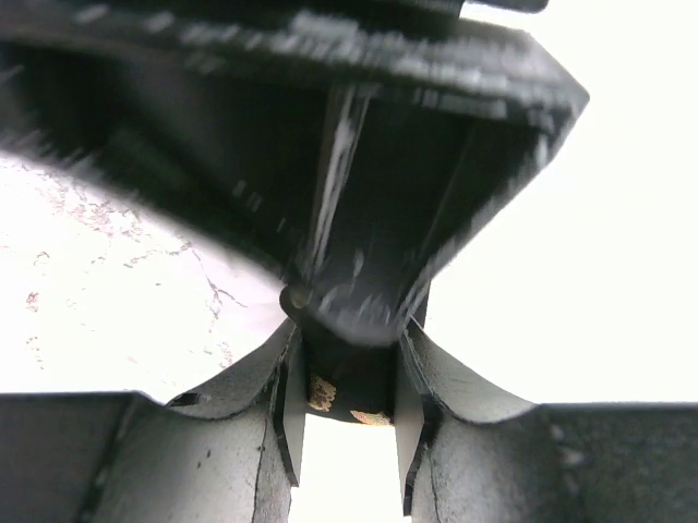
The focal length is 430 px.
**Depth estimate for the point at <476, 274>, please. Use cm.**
15.5

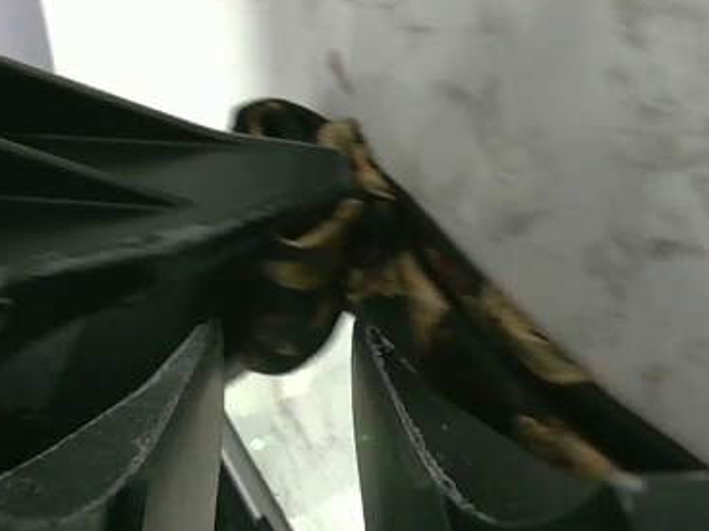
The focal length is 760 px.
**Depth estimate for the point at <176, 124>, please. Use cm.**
15.1

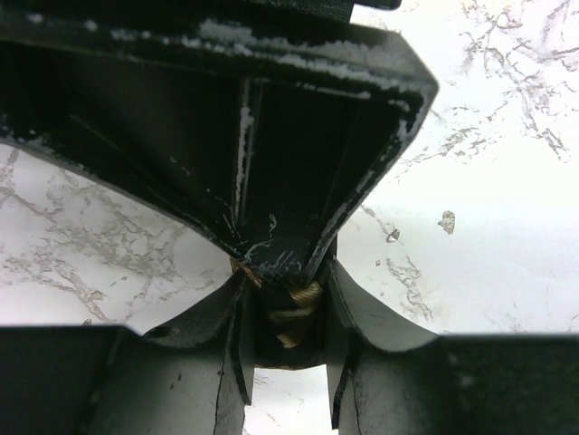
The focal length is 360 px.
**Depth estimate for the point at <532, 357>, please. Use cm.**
3.2

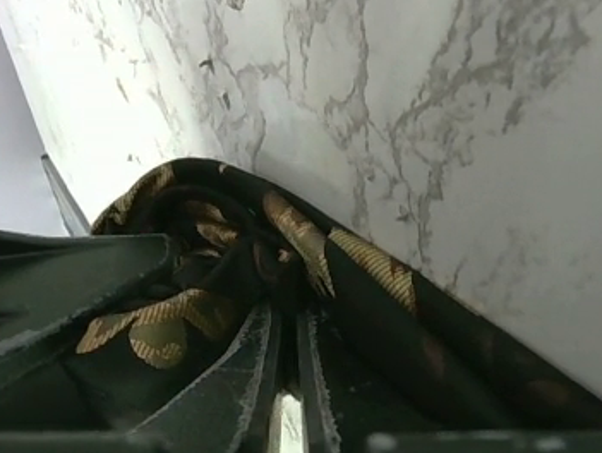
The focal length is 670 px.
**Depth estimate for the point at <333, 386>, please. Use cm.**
9.8

